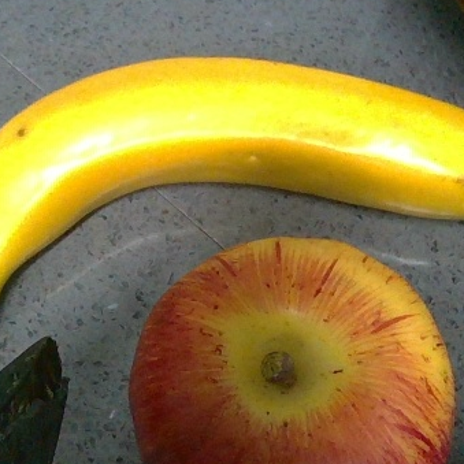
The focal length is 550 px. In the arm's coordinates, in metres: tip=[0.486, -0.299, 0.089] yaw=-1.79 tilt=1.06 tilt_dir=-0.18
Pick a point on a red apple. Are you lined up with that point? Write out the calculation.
Red apple: at (289, 392)
Going straight down, the gripper lands at: (274, 353)
Gap right in the image ≈ 0.002 m
Gap up in the image ≈ -0.007 m
Image right, in the arm's axes = (cos(yaw), sin(yaw)) = (cos(-1.79), sin(-1.79)) = (-0.217, -0.976)
Image up, in the arm's axes = (-sin(yaw), cos(yaw)) = (0.976, -0.217)
Move = gap right * image right + gap up * image up = 0.002 * (-0.217, -0.976) + (-0.007) * (0.976, -0.217) = (-0.007, 0.000) m
Goal = tip + move = (0.486, -0.299) + (-0.007, 0.000) = (0.479, -0.299) m
Distance to move = sqrt((-0.007)^2 + 0.000^2) = 0.007 m
Lined up (within 0.02 m)? 0.007 < 0.02, so yes
